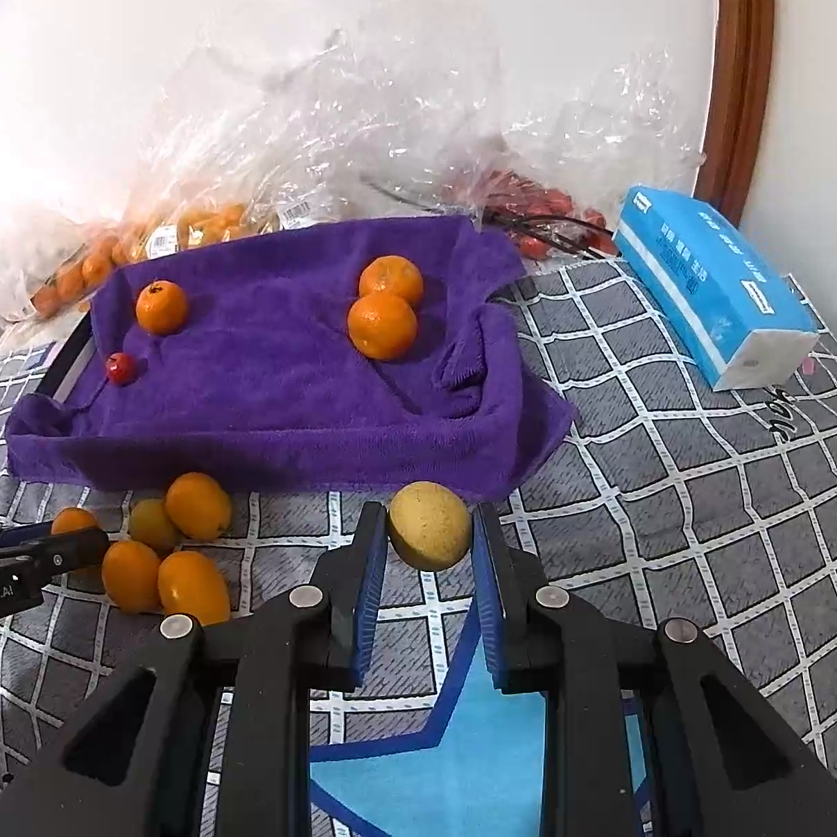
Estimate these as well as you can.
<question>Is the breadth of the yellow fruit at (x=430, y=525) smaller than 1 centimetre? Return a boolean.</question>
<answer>false</answer>
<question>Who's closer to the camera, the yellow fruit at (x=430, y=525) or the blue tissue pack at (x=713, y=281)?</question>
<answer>yellow fruit</answer>
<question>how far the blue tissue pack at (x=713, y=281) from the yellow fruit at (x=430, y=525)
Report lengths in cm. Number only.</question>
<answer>22</answer>
